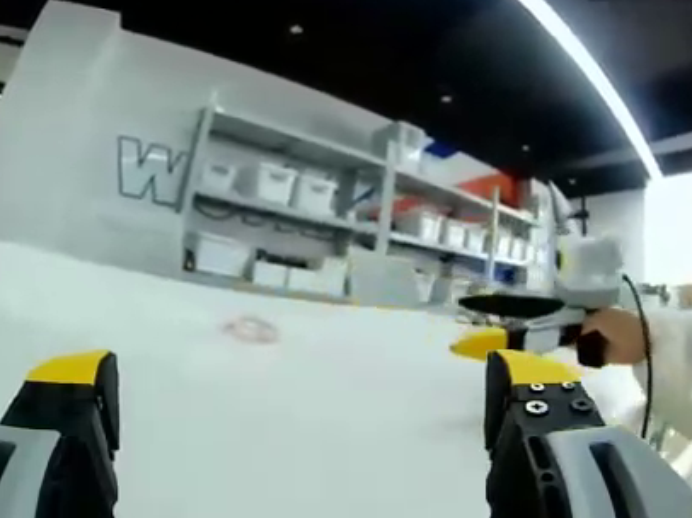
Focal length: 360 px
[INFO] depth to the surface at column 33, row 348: 0.2 metres
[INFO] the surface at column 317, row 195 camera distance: 2.5 metres
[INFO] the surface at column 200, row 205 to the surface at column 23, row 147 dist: 1.5 metres
